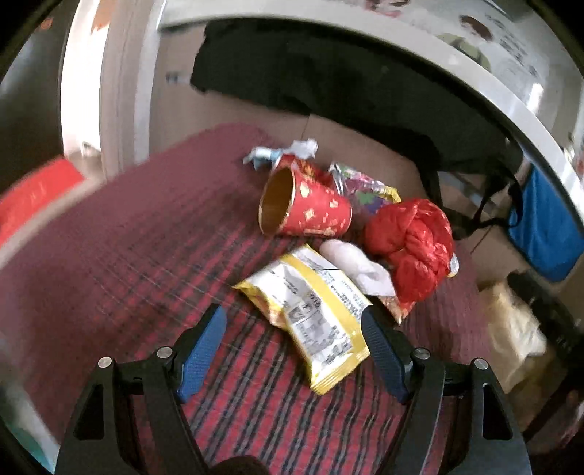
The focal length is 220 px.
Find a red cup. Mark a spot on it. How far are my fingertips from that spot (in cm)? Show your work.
Where the fingertips would meet: at (292, 305), depth ≈ 13.1 cm
Red cup: at (296, 205), depth ≈ 19.2 cm
Ahead = object depth - fingertip depth = 19.2 - 13.1 = 6.1 cm
Right of the fingertips ≈ 0.4 cm
Down from the fingertips ≈ -7.1 cm
Total distance = sqrt(ahead^2 + right^2 + down^2) = sqrt(6.1^2 + 0.4^2 + (-7.1)^2) = 9.4 cm
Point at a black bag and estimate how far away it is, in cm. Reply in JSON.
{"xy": [345, 78], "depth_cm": 29.3}
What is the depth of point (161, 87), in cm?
43.4
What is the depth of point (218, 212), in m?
0.24
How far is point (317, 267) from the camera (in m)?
0.17
